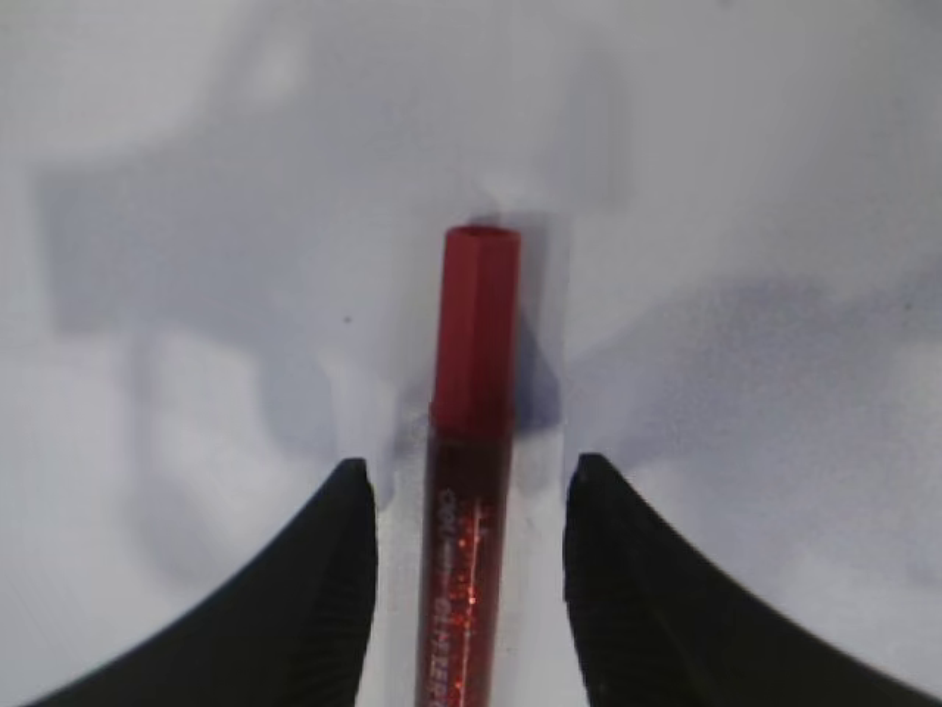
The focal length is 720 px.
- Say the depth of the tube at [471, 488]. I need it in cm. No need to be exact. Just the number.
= 11
